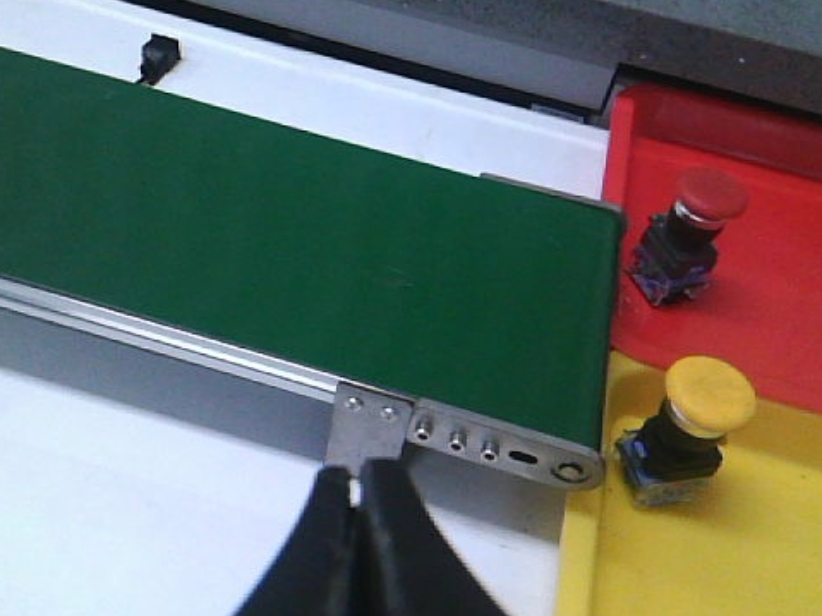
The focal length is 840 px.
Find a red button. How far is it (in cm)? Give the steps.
Location: (709, 191)
Edge pixels: (678, 193), (747, 193)
Size in the image = 747 - 678 = 69 px
Actual size ≈ 3.6 cm
Distance from the camera = focal length * actual size / size in the image = 840 * 3.6 / 69 = 43.8 cm
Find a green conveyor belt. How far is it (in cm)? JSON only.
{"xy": [378, 268], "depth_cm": 39.3}
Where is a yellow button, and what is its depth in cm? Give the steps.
Location: (713, 397)
Edge pixels: (697, 355), (724, 433)
Size in the image = sqrt((724 - 697)^2 + (433 - 355)^2) = 83 px
Actual size ≈ 3.6 cm
Distance from the camera = focal length * actual size / size in the image = 840 * 3.6 / 83 = 36.4 cm
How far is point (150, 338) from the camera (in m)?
0.361
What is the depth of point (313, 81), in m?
0.605
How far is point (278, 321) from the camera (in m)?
0.366
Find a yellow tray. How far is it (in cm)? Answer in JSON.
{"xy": [747, 606], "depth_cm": 37.4}
